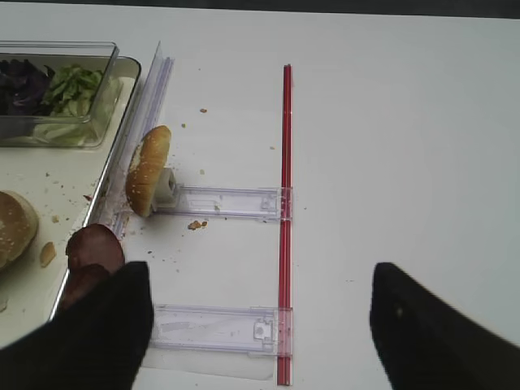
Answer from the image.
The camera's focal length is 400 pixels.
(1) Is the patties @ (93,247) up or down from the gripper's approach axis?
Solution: Shift down.
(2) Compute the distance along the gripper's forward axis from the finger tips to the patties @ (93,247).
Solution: Looks like 19.3 cm.
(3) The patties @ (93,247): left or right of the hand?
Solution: Left, I think.
